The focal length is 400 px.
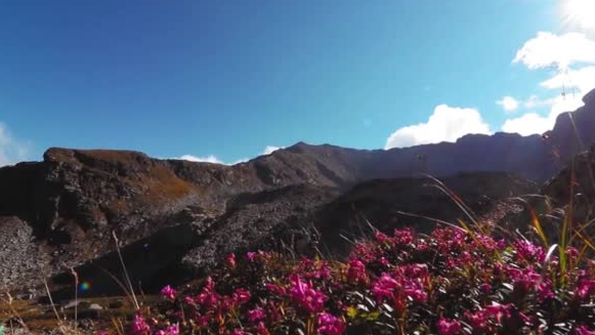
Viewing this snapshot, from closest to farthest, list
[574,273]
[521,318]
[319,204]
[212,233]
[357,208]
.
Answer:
[521,318]
[574,273]
[357,208]
[212,233]
[319,204]

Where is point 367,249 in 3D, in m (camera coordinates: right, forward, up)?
(1.24, 7.15, -1.47)

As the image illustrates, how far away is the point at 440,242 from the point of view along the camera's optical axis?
577cm

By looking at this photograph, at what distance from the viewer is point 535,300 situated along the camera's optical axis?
285cm

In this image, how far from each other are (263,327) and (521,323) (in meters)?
1.70

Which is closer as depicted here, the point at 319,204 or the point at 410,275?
the point at 410,275

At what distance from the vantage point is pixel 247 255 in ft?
20.8

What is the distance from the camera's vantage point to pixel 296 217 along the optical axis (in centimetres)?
6699

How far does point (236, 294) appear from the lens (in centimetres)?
404

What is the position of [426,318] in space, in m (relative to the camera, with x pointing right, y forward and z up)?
(0.99, 3.08, -1.16)

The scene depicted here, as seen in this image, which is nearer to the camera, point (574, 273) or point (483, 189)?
point (574, 273)

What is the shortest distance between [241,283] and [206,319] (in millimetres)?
2236

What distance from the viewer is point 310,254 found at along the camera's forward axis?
38330mm

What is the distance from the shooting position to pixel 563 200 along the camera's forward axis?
568 inches

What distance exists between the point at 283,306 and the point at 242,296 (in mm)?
452

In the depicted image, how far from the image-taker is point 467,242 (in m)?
6.27

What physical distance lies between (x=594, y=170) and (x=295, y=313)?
15444mm

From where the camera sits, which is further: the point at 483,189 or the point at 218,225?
the point at 218,225

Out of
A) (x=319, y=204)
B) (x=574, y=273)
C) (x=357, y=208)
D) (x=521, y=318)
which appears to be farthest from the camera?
(x=319, y=204)

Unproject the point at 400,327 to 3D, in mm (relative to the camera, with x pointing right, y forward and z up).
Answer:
(691, 2675, -1068)

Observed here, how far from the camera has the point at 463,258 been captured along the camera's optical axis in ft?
15.0

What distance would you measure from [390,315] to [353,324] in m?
0.28

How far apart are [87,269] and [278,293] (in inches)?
3087
